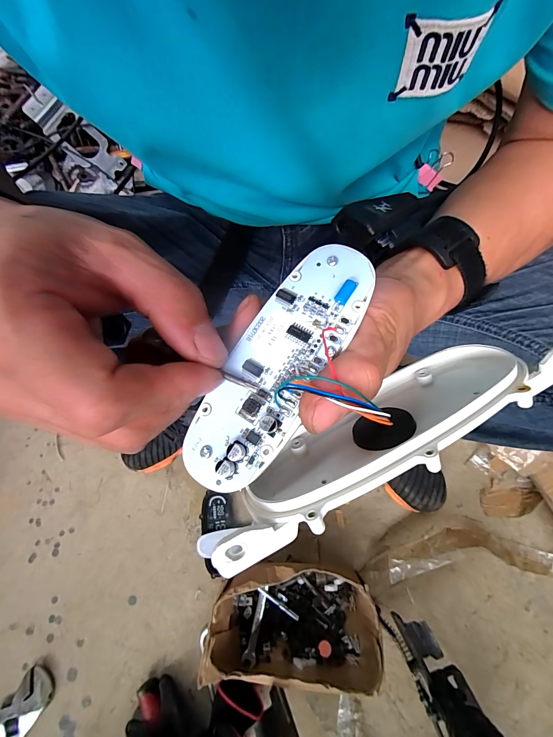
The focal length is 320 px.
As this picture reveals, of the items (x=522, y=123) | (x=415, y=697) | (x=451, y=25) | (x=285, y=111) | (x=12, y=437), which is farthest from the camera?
(x=12, y=437)

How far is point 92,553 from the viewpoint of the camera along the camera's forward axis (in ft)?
1.775

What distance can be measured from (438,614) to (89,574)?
0.562 meters

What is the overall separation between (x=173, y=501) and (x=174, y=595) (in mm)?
141

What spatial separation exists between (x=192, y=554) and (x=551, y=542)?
1.925 feet

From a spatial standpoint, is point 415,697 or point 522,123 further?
point 415,697

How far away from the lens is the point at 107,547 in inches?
21.45

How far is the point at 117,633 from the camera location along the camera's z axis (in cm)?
49.2

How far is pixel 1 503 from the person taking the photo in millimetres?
579

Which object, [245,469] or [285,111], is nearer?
[245,469]

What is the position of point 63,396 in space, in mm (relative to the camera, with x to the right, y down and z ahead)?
(-59, 8, 87)

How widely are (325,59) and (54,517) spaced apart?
2.368ft

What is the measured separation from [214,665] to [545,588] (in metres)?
0.499

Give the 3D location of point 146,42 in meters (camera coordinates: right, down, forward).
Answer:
(-0.067, -0.168, 0.163)

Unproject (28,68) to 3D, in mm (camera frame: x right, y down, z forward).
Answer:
(-148, -179, 188)

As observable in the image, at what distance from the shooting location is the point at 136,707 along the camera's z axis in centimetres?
45.9

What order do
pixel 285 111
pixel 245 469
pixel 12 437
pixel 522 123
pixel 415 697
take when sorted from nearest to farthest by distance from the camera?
pixel 245 469 → pixel 285 111 → pixel 522 123 → pixel 415 697 → pixel 12 437

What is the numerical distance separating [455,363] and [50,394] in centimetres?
16.5

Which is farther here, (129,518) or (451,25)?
(129,518)

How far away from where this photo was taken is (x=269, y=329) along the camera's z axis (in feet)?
0.442

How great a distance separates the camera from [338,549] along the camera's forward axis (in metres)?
0.520

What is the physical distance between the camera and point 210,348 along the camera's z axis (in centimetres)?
12.0

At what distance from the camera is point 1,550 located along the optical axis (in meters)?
0.541
